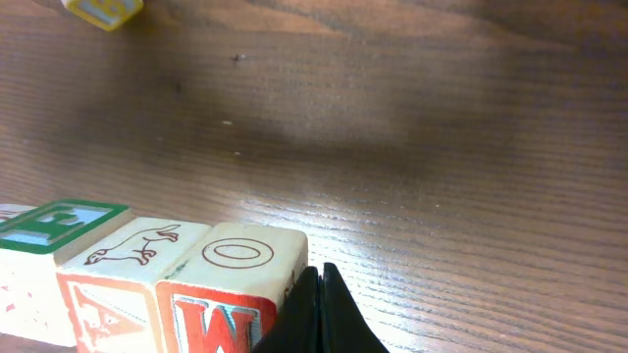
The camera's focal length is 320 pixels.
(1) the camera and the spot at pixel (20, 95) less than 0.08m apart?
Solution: no
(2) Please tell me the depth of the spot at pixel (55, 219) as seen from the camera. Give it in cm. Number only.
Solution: 9.9
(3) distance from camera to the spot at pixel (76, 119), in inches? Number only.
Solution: 7.8
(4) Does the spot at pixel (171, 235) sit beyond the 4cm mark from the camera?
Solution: yes
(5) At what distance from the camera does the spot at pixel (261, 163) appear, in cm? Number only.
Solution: 17.1
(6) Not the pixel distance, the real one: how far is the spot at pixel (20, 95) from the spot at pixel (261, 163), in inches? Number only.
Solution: 6.9
